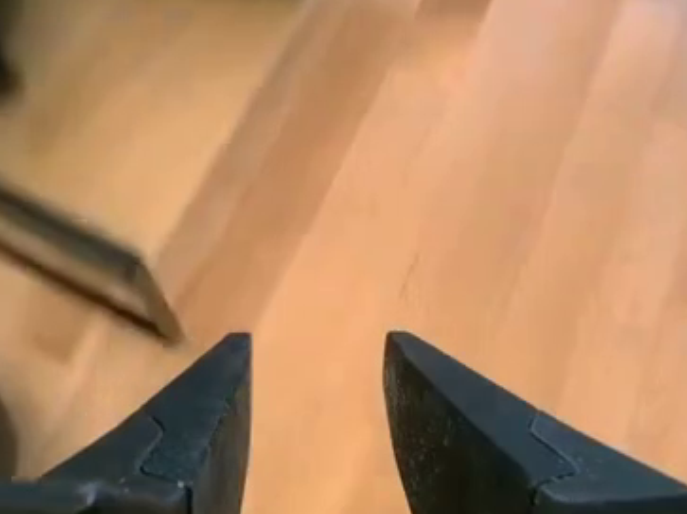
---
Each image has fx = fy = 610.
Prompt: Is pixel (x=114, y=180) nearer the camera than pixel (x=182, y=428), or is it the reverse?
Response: pixel (x=182, y=428)

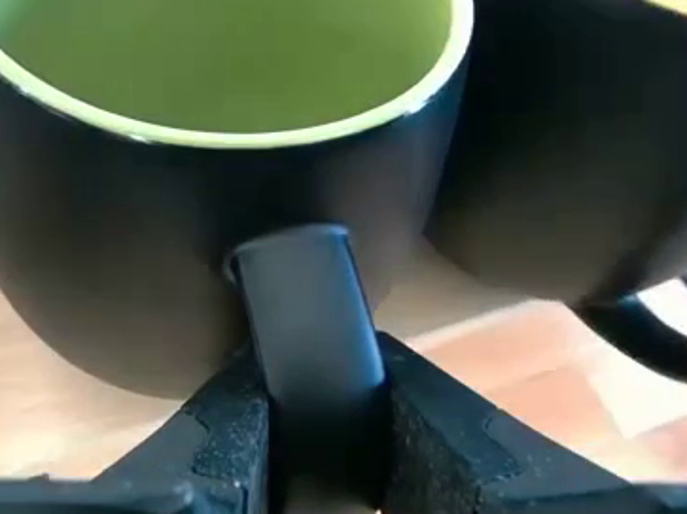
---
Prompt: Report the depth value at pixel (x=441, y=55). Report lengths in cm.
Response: 9.9 cm

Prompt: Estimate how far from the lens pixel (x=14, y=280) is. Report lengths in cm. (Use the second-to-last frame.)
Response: 37.3 cm

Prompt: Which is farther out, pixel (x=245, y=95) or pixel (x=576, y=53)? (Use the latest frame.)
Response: pixel (x=245, y=95)

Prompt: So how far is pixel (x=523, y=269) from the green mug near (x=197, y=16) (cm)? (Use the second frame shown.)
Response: 10.5 cm

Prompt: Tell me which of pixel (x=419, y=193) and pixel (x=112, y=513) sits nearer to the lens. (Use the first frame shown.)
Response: pixel (x=112, y=513)

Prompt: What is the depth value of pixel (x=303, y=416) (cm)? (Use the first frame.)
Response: 38.2 cm

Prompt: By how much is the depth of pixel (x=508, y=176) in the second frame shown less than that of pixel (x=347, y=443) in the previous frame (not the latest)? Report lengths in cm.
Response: 23.5 cm

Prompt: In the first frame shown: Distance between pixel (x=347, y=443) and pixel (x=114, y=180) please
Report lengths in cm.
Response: 22.2 cm

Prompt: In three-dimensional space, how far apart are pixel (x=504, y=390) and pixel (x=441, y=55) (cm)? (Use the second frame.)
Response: 28.9 cm

